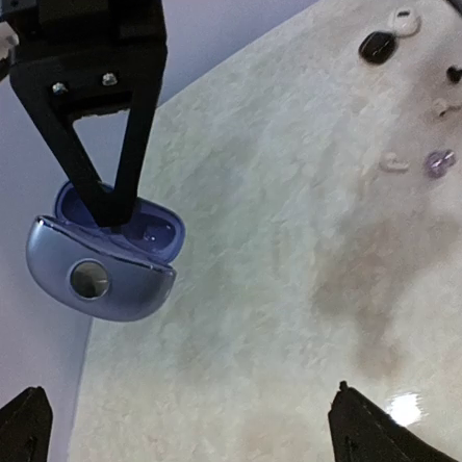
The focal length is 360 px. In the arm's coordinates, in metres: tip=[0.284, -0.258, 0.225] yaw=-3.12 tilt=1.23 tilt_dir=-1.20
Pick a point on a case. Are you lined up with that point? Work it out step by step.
Case: pixel (103, 261)
Spot straight below the gripper: (390, 423)
Error right in the picture ≈ -0.027 m
Error up in the picture ≈ 0.056 m
Picture right, in the arm's axes = (cos(yaw), sin(yaw)) = (cos(-3.12), sin(-3.12)) = (-1.000, -0.022)
Picture up, in the arm's axes = (-sin(yaw), cos(yaw)) = (0.022, -1.000)
Move = error right · picture right + error up · picture up = -0.027 · (-1.000, -0.022) + 0.056 · (0.022, -1.000) = (0.028, -0.055) m
Target = tip + move = (0.284, -0.258) + (0.028, -0.055) = (0.312, -0.313) m
Length of the move = √(0.028² + (-0.055)²) = 0.062 m
Lined up (within 0.02 m)? 0.062 ≥ 0.02, so no
